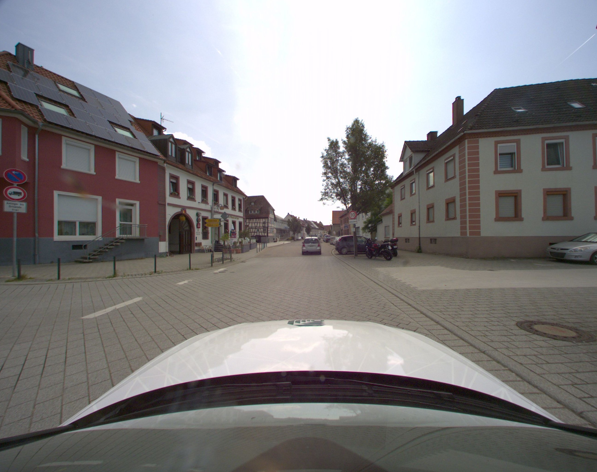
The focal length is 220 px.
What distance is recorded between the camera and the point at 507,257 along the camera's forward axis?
1221cm

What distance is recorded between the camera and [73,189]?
1375 cm

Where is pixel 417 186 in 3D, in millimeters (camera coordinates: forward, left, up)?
(19066, -10254, 4180)

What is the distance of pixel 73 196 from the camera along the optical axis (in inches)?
544

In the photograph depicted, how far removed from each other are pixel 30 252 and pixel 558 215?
28454mm

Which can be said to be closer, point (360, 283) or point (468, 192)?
point (360, 283)

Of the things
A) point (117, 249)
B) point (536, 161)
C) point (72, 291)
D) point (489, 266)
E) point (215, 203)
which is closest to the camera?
point (72, 291)

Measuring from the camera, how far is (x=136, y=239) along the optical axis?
15.8 meters

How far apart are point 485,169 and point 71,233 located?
24.9m

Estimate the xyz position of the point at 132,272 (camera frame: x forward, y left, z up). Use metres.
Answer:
(10.52, 7.67, -1.65)

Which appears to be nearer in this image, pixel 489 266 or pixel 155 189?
pixel 489 266

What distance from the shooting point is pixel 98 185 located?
48.5ft

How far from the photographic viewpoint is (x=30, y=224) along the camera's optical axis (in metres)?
12.3

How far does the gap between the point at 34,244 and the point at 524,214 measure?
26666 mm

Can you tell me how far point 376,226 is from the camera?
32.4 m

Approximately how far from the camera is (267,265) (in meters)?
13.0

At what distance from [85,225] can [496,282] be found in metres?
21.3

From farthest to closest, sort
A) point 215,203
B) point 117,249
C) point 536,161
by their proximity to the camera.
point 215,203 > point 117,249 > point 536,161

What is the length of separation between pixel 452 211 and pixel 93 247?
23.1 m

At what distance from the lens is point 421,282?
700cm

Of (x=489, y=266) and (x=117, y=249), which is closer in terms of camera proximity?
(x=489, y=266)

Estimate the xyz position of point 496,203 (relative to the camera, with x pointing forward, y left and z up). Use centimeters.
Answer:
(1233, -1110, 177)

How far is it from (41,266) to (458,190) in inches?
927
